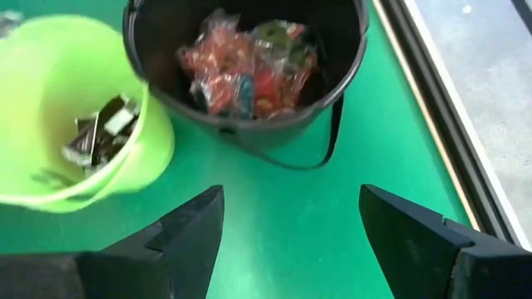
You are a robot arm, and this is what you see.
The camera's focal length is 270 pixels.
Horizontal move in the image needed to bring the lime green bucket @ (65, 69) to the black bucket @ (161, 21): right.
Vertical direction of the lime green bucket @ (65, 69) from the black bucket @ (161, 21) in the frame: down
